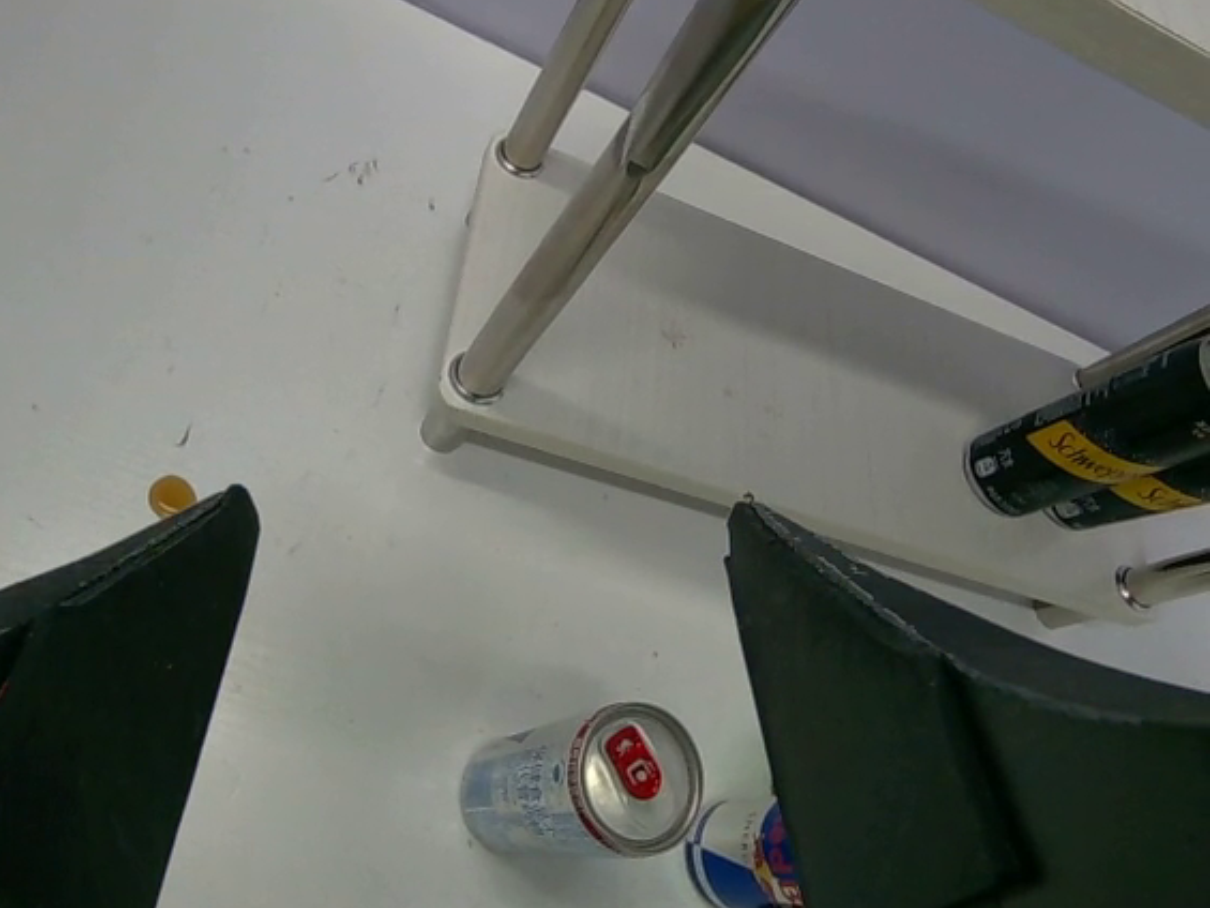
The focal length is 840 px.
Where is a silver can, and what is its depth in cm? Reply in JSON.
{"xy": [602, 784], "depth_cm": 29.5}
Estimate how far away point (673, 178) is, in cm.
64.5
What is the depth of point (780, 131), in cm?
65.1
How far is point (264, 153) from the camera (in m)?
0.515
